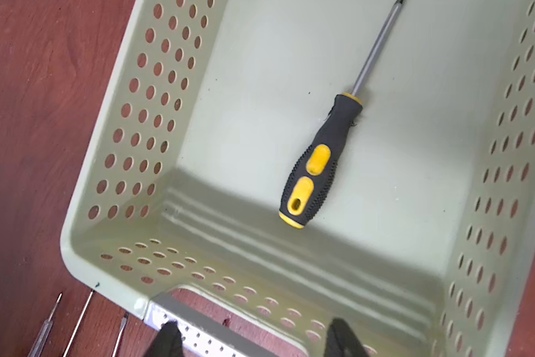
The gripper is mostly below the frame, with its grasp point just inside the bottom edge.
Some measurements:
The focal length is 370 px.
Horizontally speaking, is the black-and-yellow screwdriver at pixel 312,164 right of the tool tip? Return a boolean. true
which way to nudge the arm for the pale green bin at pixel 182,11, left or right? left
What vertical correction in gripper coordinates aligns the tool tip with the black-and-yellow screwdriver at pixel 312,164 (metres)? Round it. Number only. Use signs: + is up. -0.03
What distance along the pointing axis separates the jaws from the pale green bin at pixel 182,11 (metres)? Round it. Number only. 0.19
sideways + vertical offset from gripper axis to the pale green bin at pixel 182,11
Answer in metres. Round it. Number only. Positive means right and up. (-0.05, 0.05)
